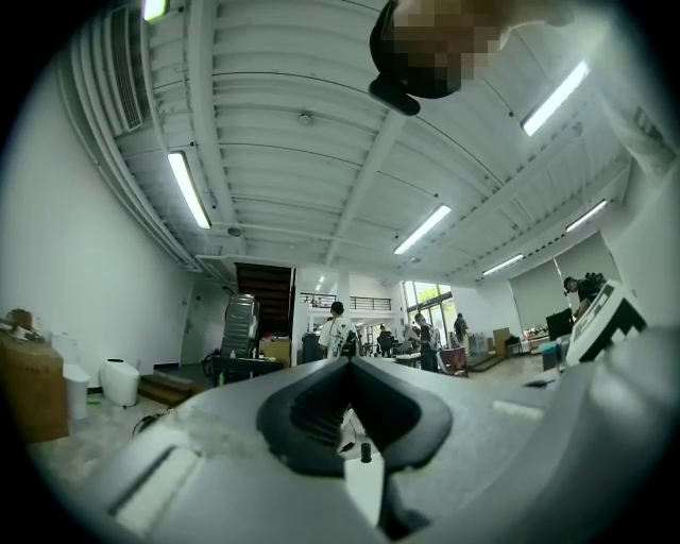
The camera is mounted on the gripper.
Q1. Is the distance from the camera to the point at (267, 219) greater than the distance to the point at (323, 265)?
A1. nope

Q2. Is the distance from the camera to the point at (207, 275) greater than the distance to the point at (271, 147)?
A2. yep

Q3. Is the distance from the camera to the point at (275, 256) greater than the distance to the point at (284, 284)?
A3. nope

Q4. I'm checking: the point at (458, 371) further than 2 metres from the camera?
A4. yep

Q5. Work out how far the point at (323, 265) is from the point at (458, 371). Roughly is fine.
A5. about 4.1 metres

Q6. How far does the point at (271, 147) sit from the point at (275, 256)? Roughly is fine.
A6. about 2.0 metres

